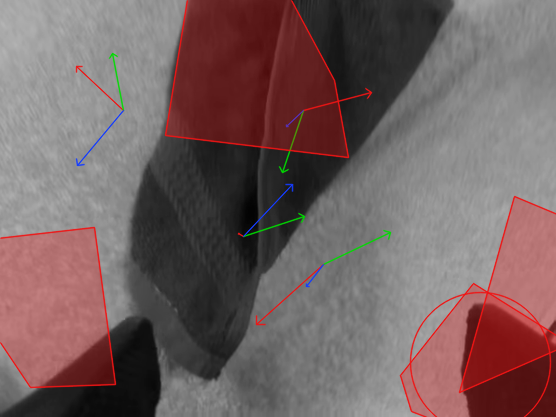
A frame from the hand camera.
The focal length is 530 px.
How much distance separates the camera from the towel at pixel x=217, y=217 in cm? The camera is 29.9 centimetres from the towel at pixel x=217, y=217.
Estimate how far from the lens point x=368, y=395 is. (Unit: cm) Looks like 29.1 centimetres.
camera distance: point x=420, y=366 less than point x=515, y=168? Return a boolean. True
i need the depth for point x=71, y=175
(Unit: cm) That's 30.6 centimetres.
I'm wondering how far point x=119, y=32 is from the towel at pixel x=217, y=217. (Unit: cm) I get 14.1 centimetres.
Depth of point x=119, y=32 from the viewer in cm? Depth: 33.9 centimetres.
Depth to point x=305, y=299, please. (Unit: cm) I'd say 30.2 centimetres.
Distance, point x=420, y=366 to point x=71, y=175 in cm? The distance is about 22.6 centimetres.
